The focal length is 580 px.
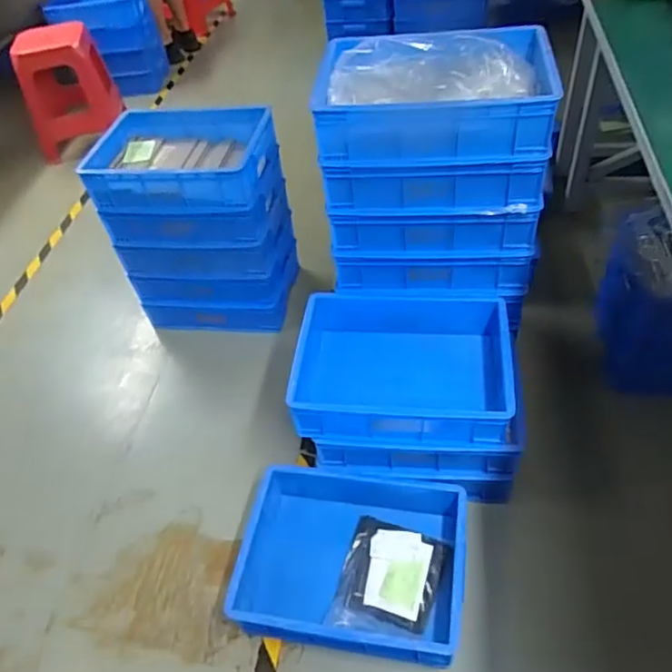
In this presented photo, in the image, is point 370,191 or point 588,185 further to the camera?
point 588,185

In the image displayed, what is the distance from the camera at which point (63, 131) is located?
7.618 feet

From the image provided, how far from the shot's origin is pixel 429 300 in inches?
47.46

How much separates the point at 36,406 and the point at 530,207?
128.2cm

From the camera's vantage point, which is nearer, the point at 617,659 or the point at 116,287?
the point at 617,659

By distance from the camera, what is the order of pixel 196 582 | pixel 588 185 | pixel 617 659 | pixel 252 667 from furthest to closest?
1. pixel 588 185
2. pixel 196 582
3. pixel 252 667
4. pixel 617 659

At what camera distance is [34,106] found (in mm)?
2162

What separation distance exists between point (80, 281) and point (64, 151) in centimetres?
93.2

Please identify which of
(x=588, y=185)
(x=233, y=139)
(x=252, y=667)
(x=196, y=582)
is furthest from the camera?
(x=588, y=185)

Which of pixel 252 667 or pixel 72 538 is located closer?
pixel 252 667

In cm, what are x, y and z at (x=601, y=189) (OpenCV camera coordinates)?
(73.9, -40.8, 161.9)

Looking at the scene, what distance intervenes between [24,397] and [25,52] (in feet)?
4.256

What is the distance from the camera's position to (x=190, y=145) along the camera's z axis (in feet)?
4.806

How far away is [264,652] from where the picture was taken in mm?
1066

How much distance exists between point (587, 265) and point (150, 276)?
3.955ft

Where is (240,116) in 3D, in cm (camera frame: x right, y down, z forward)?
(-23.8, -54.6, 144.8)

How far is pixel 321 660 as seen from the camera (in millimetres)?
1050

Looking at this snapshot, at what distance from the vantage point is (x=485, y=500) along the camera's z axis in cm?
120.3

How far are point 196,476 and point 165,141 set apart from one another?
83.0 cm

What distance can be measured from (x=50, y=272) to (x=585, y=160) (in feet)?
5.397

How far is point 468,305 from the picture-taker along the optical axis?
1.201m

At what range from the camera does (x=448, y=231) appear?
3.607ft

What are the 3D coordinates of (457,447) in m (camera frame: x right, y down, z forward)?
(0.230, 0.211, 1.107)
